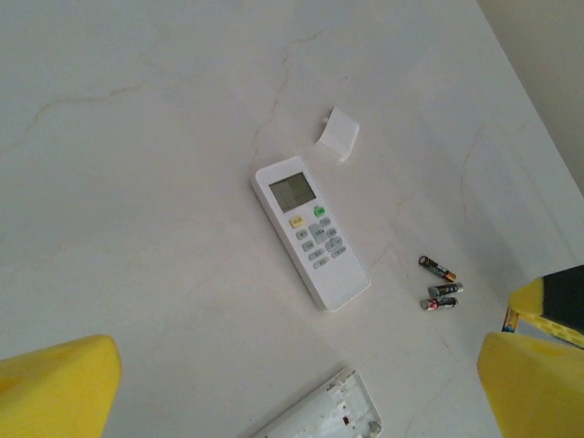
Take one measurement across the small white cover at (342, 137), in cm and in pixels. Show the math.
Physical size ≈ 3.6 cm
Opposite edges: (325, 125), (353, 145)
Size in pixels = √((353 − 325)² + (145 − 125)²) = 34 px
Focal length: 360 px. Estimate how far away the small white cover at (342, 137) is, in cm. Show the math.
Depth = focal length × physical size / size in pixels = 360 × 3.6 / 34 = 38.1 cm
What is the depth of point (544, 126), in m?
0.606
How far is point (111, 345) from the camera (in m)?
0.092
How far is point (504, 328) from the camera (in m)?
0.390
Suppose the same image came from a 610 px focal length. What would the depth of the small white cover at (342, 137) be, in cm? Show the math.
Depth = focal length × physical size / size in pixels = 610 × 3.6 / 34 = 64.6 cm
